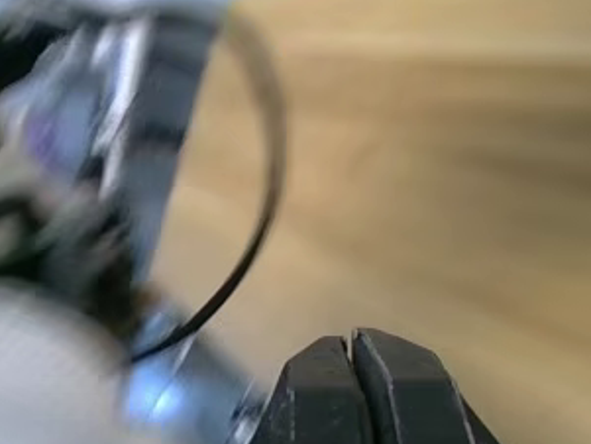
| camera range to pixel 173,224 | 72.6 cm |
| camera range to pixel 311,419 | 7.0 cm |
| camera range to pixel 24,181 | 23.8 cm |
